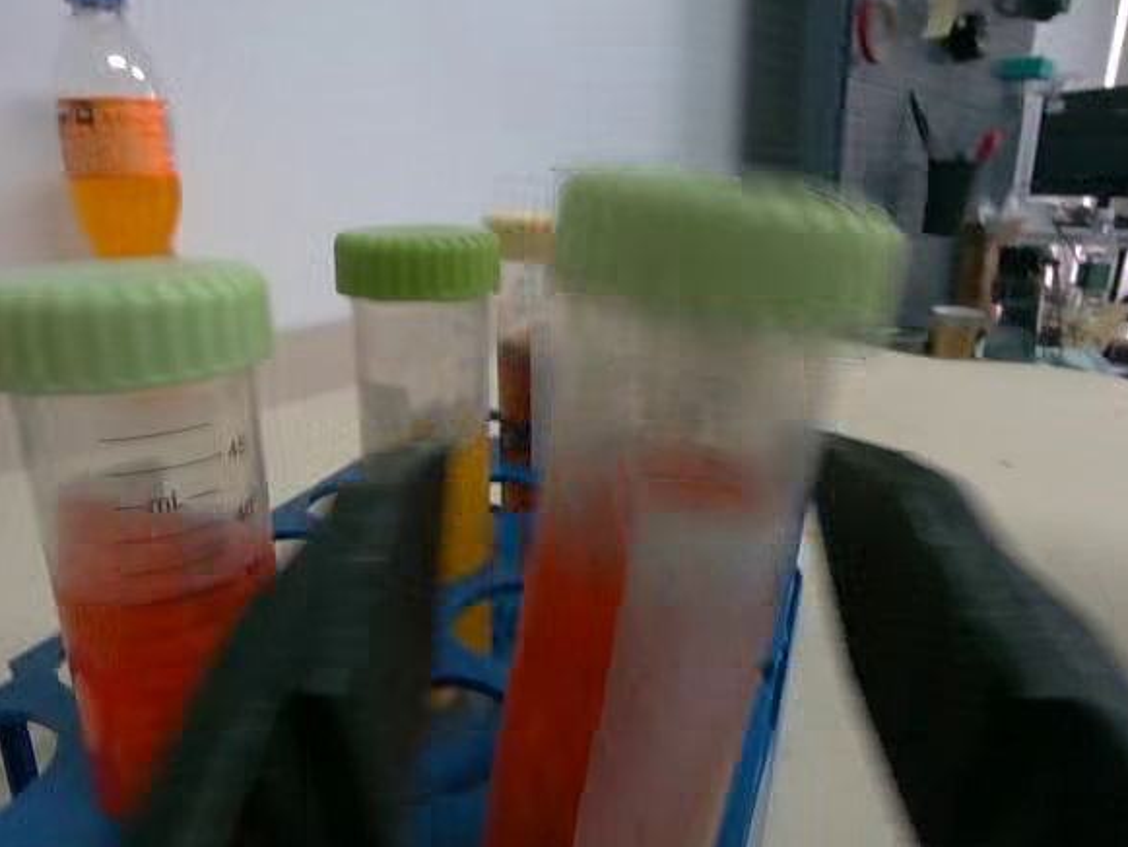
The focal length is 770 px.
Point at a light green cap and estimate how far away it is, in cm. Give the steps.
Location: (385, 263)
Opposite edges: (336, 263), (497, 263)
Span in pixels = 497 - 336 = 161 px
Physical span: about 3.2 cm
Distance = focal length * physical span / span in pixels = 770 * 3.2 / 161 = 15.3 cm
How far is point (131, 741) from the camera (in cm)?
10.7
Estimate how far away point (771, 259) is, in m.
0.071
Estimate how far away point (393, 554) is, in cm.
7.9
